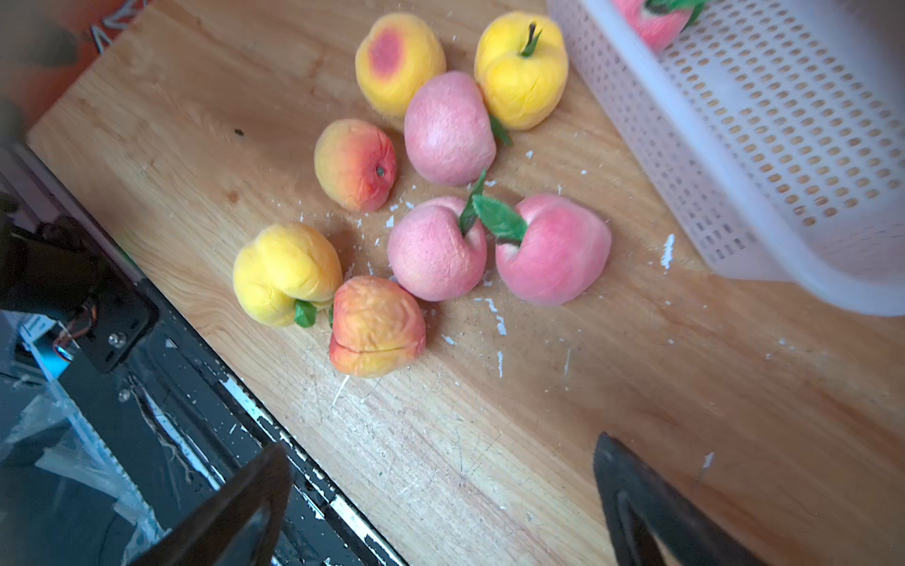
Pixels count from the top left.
1. Turning the image 90 degrees clockwise, in which half would the basket at column 759, row 122 land, top or bottom?
[1] top
[2] bottom
2
2. If the basket at column 759, row 122 slid sideways at a constant speed, which way, left or right, would get it out of the photo later?
[1] left
[2] right
1
